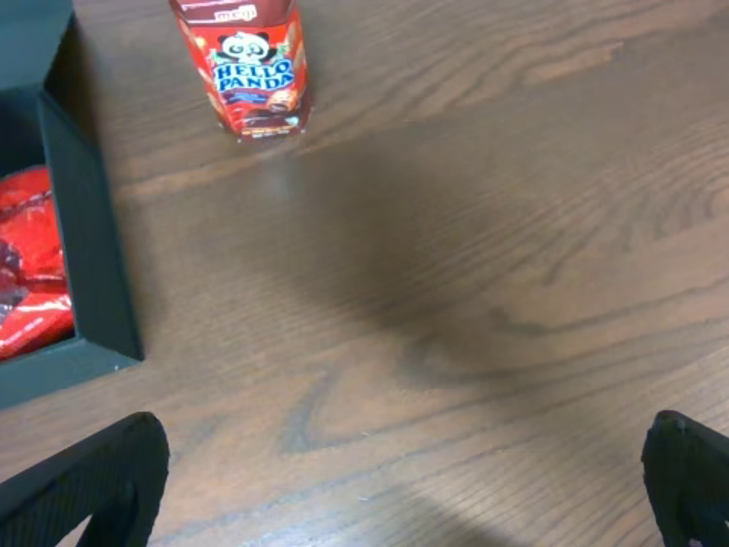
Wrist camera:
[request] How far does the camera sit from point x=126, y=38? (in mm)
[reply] 457
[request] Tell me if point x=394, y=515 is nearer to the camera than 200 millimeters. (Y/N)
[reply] N.
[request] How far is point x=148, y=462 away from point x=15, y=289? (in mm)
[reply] 298
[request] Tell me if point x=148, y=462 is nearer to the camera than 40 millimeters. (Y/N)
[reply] N.
